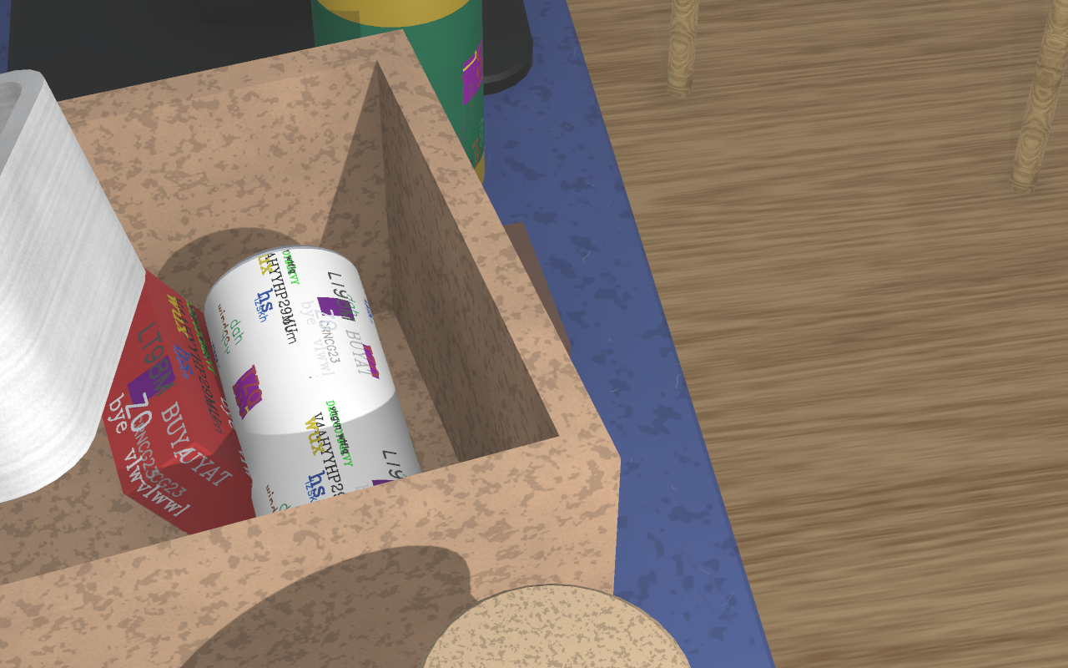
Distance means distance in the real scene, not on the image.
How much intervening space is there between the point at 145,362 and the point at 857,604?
1.150 m

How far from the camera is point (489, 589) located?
55.2 centimetres

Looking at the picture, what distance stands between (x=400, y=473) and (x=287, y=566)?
90 mm

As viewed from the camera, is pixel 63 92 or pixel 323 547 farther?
pixel 63 92

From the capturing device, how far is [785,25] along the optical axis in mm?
2233

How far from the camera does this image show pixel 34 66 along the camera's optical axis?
823 mm

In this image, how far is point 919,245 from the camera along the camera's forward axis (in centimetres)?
198.3

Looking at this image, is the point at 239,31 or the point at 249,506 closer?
the point at 249,506

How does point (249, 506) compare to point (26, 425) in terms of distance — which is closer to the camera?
point (26, 425)

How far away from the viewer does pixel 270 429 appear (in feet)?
1.984

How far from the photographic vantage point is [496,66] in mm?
824

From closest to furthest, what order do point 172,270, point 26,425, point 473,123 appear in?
point 26,425
point 172,270
point 473,123

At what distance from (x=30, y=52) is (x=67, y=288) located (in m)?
0.331

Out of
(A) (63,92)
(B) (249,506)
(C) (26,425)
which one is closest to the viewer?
(C) (26,425)

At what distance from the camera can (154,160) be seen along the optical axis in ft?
2.125

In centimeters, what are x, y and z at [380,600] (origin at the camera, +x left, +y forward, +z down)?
(4.2, 53.8, 7.3)

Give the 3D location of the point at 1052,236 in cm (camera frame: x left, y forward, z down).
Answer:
(-52.3, 199.2, -9.8)

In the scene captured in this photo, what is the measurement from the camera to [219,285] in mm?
639

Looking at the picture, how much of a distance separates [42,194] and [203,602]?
0.118 meters

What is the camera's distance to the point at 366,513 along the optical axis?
51.7cm

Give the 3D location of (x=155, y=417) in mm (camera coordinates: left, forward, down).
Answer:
(115, 602, 25)

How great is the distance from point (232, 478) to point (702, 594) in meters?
0.159

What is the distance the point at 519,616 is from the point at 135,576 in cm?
10.8
